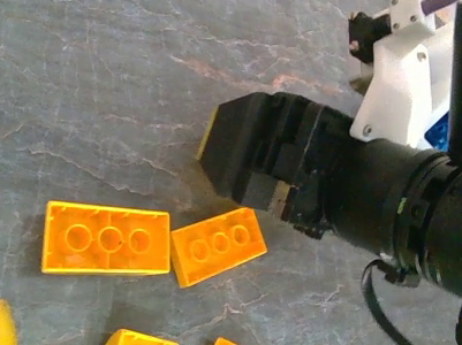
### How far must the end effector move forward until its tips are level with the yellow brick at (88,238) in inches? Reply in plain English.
That'd be 4.2 inches.

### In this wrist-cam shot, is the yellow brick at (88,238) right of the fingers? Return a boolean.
False

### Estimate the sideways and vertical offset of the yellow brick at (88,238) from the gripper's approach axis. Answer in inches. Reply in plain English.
Move the gripper 2.7 inches to the left and 2.3 inches down.

